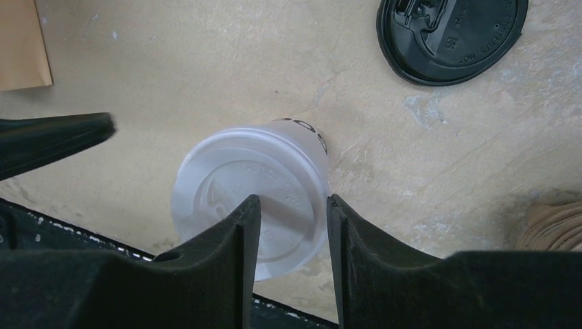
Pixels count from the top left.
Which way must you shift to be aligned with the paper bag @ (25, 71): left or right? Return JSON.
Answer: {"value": "left"}
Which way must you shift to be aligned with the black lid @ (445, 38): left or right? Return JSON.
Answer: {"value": "right"}
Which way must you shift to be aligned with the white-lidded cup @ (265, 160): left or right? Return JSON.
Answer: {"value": "left"}
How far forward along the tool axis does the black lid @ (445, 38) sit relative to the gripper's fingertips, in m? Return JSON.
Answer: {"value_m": 0.105}
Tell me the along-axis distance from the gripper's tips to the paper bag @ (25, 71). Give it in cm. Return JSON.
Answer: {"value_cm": 15.0}
